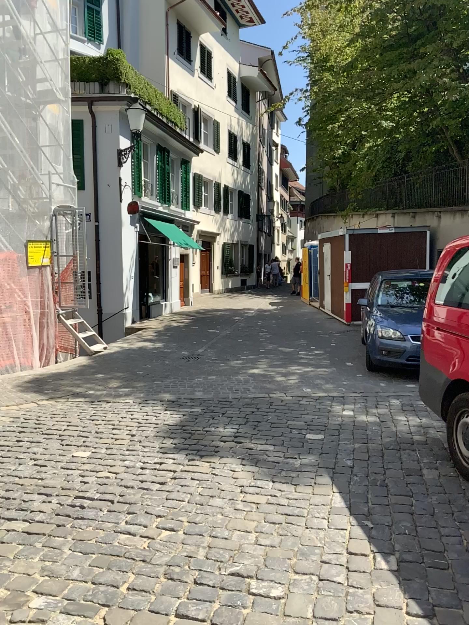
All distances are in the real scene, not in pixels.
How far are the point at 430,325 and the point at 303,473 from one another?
172cm

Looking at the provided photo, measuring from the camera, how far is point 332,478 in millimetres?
3883

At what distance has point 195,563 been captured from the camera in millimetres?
2719

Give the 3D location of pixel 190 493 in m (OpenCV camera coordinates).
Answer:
(-0.31, 1.26, 3.60)

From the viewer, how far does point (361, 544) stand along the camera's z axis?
9.56ft

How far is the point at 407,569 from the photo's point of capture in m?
2.68

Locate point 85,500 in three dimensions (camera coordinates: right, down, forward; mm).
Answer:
(-988, 1250, 3438)

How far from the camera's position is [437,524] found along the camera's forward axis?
3.15 m

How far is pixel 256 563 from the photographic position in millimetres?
2738

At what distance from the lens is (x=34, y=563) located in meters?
2.67

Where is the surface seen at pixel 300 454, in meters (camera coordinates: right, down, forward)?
(0.54, 1.20, 4.38)

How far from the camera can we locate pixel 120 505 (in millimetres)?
3375

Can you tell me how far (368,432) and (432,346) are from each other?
102 cm

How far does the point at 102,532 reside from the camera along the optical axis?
119 inches

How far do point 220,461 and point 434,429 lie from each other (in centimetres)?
212
